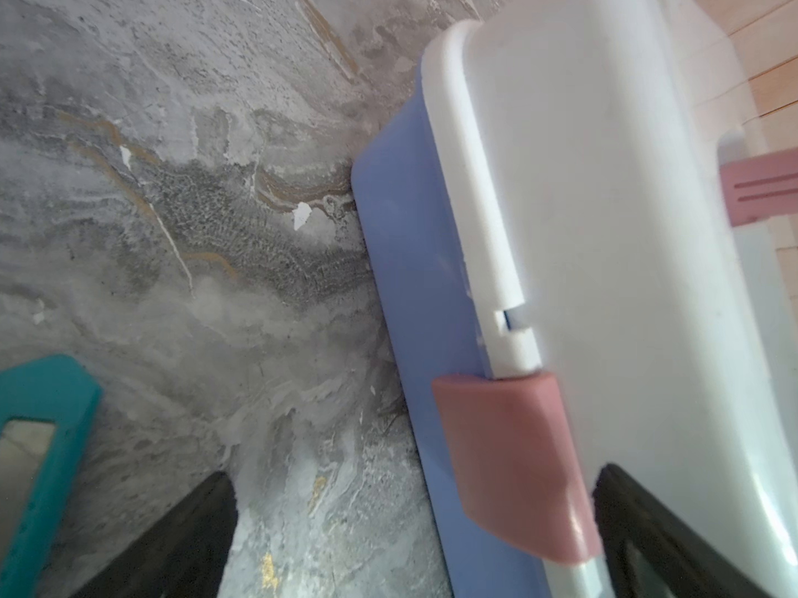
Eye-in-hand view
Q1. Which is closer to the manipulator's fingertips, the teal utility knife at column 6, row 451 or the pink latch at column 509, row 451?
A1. Pretty sure it's the pink latch.

